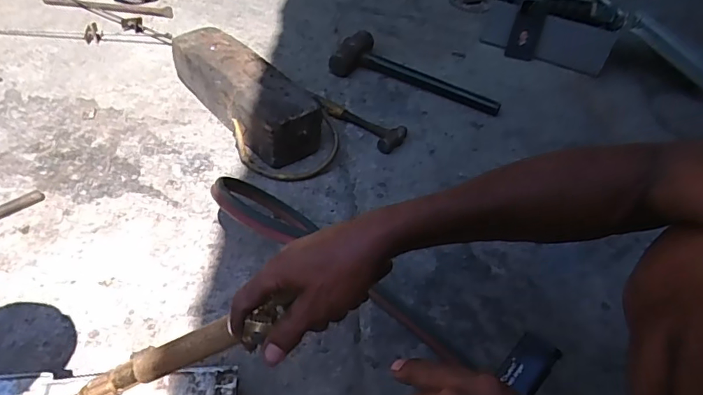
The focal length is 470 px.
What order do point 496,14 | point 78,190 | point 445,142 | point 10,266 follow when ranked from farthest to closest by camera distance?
1. point 496,14
2. point 445,142
3. point 78,190
4. point 10,266

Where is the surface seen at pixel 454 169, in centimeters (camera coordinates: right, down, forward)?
(21.6, -5.8, 98.9)

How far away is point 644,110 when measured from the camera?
1.219m

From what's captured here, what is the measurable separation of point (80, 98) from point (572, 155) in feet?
3.460

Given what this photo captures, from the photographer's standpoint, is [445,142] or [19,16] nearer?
[445,142]

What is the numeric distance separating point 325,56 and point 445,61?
33.1 centimetres

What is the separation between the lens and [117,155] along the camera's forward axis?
0.936 m

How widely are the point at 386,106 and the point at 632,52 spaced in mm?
701

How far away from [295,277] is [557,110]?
103.1 cm

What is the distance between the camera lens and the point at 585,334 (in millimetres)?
717

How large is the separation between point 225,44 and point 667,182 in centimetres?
91.9

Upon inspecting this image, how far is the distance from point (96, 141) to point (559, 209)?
903 millimetres

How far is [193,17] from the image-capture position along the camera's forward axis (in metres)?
1.378

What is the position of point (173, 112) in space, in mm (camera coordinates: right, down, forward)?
(-391, -186, 1037)

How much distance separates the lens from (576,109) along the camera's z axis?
1196 mm

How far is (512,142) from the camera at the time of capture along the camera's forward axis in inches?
42.43

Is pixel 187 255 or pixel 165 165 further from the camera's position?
pixel 165 165

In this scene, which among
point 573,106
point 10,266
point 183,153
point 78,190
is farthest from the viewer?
point 573,106

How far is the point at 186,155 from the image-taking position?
95.2 centimetres

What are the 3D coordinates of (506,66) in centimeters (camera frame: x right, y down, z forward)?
(43.6, -36.7, 132.3)

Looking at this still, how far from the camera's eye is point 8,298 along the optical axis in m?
0.703

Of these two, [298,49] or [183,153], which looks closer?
[183,153]

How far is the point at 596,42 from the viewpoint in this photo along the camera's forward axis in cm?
127.3
